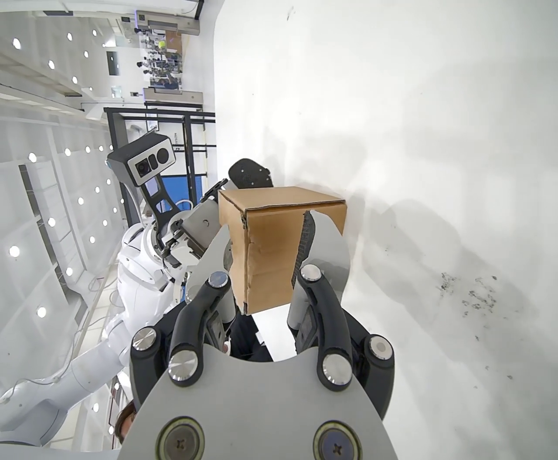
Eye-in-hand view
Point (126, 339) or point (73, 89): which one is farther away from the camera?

Point (73, 89) is further away.

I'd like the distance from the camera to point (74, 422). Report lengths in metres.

Its depth is about 3.328 m.

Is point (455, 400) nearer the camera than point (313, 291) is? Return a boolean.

False

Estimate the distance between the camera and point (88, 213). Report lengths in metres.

Point (88, 213) sits about 4.767 m away.

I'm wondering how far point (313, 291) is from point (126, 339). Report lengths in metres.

I get 0.498 m.

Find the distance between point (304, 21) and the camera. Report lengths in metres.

About 0.168 m from the camera.

